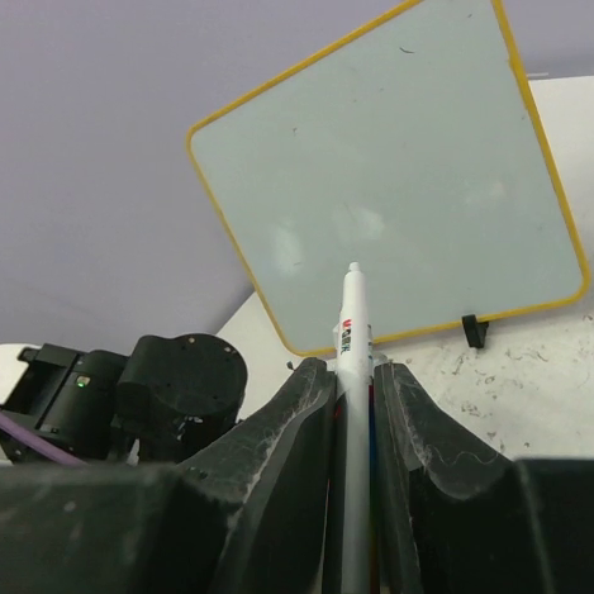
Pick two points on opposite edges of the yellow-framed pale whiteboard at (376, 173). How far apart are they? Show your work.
Real size ≈ 27.6 cm
Edge pixels: (334, 44), (428, 330)
Apparent size = √((428 − 334)² + (330 − 44)²) = 301 px
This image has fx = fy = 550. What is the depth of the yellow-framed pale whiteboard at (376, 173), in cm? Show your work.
Distance = focal length × real size / apparent size = 550 × 27.6 / 301 = 50.4 cm
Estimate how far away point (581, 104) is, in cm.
69.8
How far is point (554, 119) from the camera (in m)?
0.71
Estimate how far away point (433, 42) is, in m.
0.43
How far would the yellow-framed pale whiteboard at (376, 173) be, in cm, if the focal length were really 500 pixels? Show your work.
Distance = focal length × real size / apparent size = 500 × 27.6 / 301 = 45.8 cm
